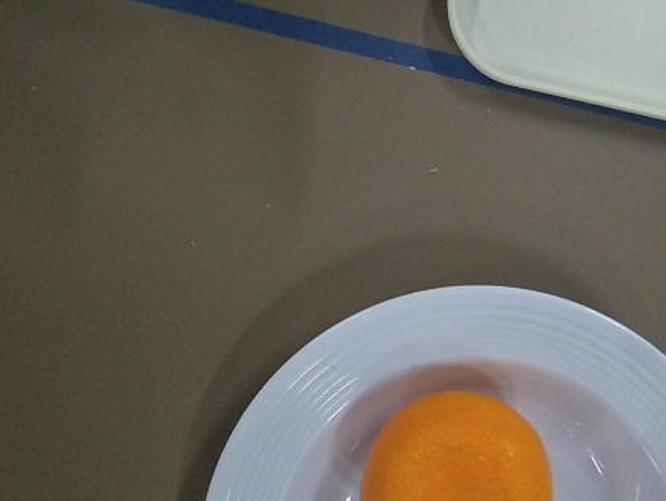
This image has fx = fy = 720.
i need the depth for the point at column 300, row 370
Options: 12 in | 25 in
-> 12 in
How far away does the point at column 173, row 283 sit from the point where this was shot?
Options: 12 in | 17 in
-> 12 in
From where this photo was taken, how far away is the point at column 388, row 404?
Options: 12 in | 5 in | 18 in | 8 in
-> 12 in
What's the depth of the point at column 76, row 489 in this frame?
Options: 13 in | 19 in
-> 13 in
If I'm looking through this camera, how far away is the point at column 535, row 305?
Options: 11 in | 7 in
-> 11 in
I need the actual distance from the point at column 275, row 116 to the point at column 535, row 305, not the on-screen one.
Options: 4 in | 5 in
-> 5 in
